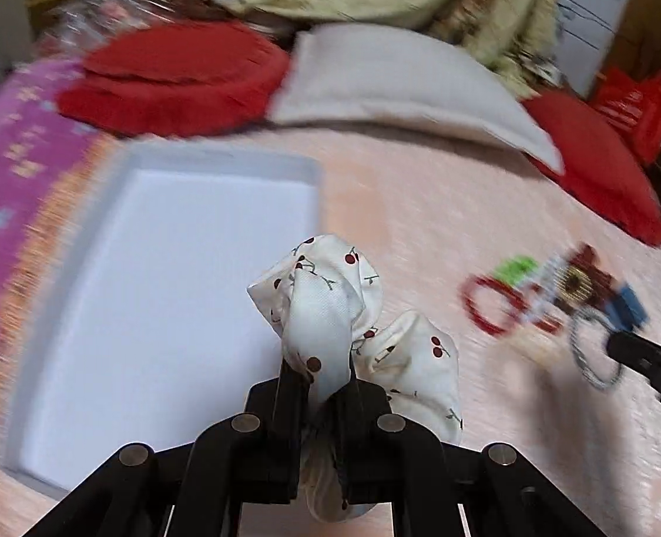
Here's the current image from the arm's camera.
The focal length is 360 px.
<question>What's the camera depth reading for the point at 44,138?</question>
<answer>38.0 centimetres.</answer>
<question>Straight-line distance, the point at 44,138 to the point at 245,337?</question>
<answer>44.4 centimetres.</answer>
<question>Distance of the point at 19,257 from the lens?</question>
<answer>26.2 centimetres.</answer>
<question>Has the point at 557,345 got more than 60 centimetres of space between it and the camera? (yes/no)</question>
<answer>No.</answer>
<question>Judging from the image, how far is the point at 19,257 from the point at 557,345?</question>
<answer>55.0 centimetres.</answer>
<question>farther from camera: the point at 211,424 than the point at 356,287? (yes/no)</question>
<answer>Yes.</answer>
<question>I'm wondering how far the point at 356,287 is from the point at 211,424.</question>
<answer>16.5 centimetres.</answer>
